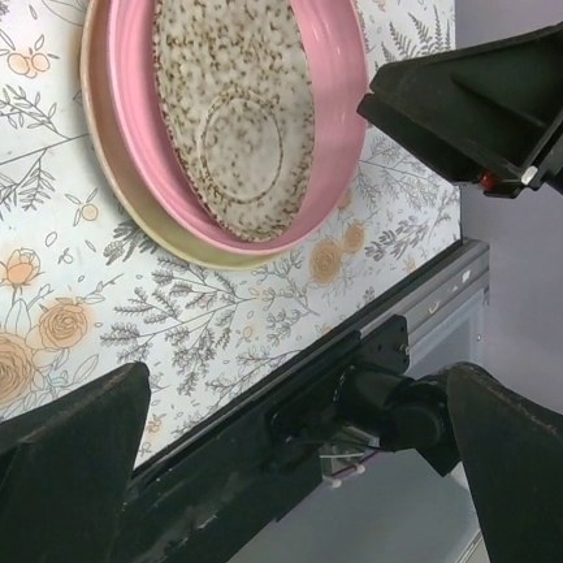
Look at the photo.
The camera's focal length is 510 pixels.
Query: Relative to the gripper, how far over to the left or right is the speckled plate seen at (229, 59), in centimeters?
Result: left 4.3 cm
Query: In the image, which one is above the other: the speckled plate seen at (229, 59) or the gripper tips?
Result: the speckled plate seen at (229, 59)
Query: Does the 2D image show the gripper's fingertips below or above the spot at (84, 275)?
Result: below
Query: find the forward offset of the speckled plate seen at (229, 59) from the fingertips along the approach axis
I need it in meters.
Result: 0.229 m
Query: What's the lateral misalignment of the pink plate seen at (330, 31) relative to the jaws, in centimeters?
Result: right 1.9 cm
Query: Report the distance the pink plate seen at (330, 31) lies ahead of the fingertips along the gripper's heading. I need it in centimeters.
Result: 28.4 cm
